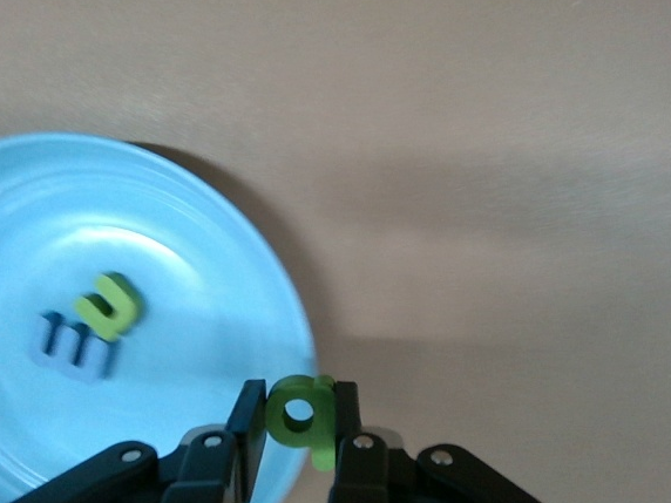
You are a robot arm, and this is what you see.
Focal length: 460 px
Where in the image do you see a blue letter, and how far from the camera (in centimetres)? [73, 349], 20 cm
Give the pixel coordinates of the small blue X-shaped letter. This image doesn't seem to have a small blue X-shaped letter in it.
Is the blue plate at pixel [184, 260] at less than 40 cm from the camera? yep
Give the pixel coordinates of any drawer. The camera can't see the drawer from here.
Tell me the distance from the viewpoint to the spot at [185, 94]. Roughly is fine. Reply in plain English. The spot at [185, 94] sits about 19 cm away.
